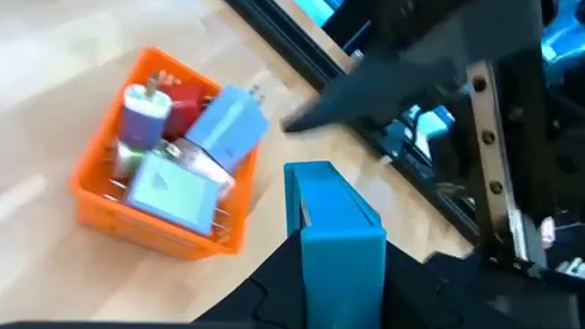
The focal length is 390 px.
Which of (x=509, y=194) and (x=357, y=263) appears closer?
(x=357, y=263)

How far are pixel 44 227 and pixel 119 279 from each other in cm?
5.8

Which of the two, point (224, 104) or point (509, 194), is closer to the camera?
point (509, 194)

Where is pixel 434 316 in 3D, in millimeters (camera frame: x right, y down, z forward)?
(23, 24, 60)

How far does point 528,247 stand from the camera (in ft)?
0.540

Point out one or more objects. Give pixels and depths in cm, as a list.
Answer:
- blue block (331, 260): 7.6 cm
- orange-red tray (159, 235): 25.2 cm

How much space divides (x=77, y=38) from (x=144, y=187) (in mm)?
190

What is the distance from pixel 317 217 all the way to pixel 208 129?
0.723 ft

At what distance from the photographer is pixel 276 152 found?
0.441 m

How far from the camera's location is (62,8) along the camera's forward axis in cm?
35.6

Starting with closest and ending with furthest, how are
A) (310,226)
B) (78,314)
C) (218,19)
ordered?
1. (310,226)
2. (78,314)
3. (218,19)

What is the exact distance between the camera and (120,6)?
1.330 ft

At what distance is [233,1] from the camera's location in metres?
0.546

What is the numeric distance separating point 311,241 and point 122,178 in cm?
25.1

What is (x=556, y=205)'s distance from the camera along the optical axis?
0.154m

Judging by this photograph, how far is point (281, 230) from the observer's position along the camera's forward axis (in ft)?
1.249

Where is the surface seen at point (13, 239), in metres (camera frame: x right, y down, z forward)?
(-0.171, 0.046, 0.235)

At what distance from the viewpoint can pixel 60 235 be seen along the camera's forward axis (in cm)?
25.3
